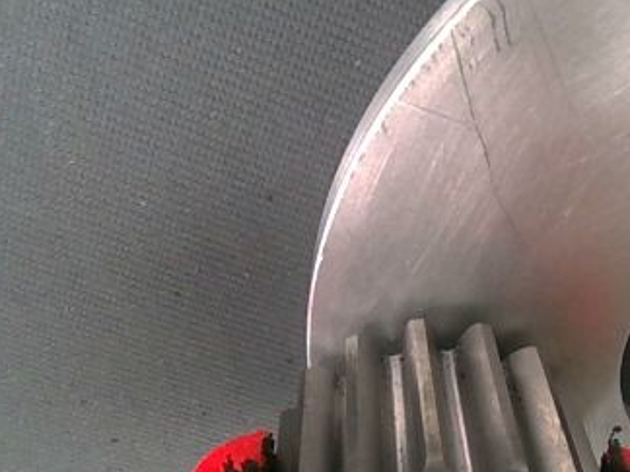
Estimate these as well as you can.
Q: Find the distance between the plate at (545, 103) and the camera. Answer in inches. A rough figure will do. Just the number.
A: 3
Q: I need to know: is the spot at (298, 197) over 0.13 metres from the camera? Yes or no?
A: no
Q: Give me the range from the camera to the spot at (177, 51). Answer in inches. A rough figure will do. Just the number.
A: 4
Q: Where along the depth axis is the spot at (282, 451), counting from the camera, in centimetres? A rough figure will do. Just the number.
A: 10
